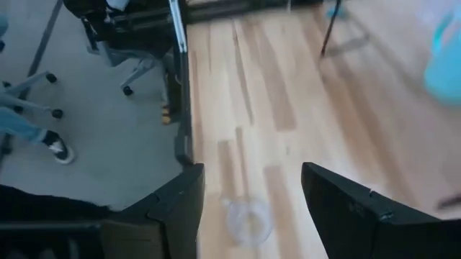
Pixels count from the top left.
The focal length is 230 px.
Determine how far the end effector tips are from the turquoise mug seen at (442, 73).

The fingertips are 14.1 inches from the turquoise mug seen at (442, 73).

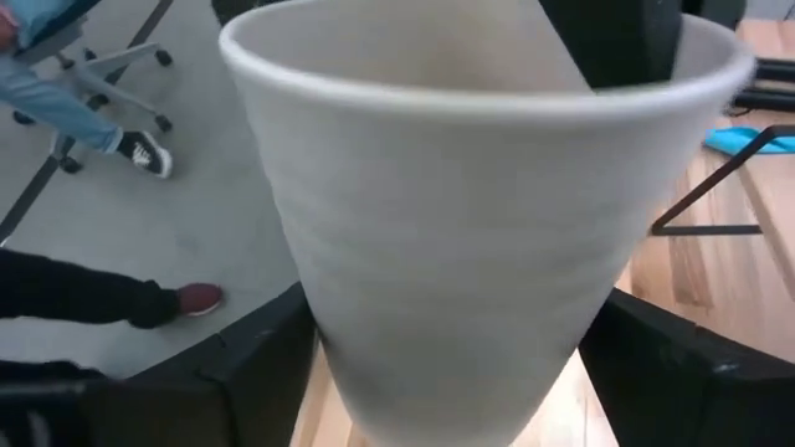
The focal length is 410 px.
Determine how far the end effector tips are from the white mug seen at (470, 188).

The fingertips are 2.7 inches from the white mug seen at (470, 188).

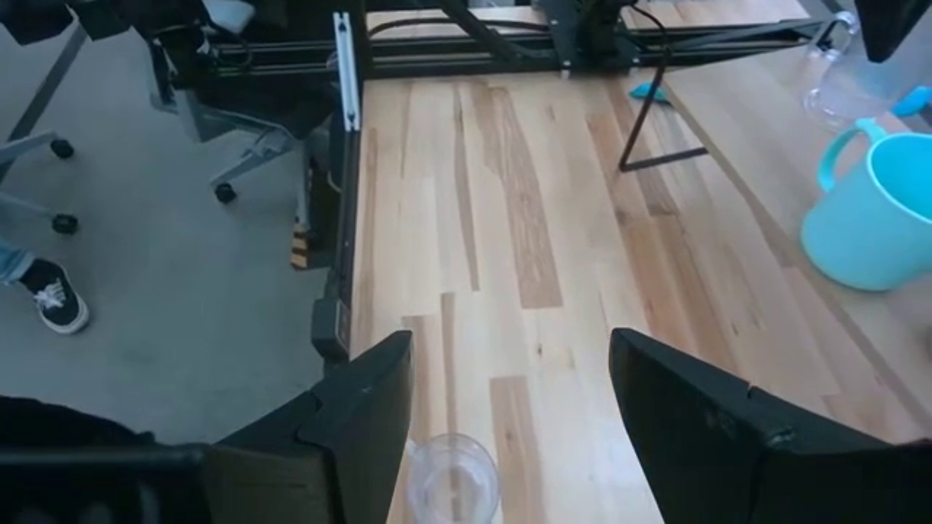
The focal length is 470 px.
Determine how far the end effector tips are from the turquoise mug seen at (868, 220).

The fingertips are 13.2 inches from the turquoise mug seen at (868, 220).

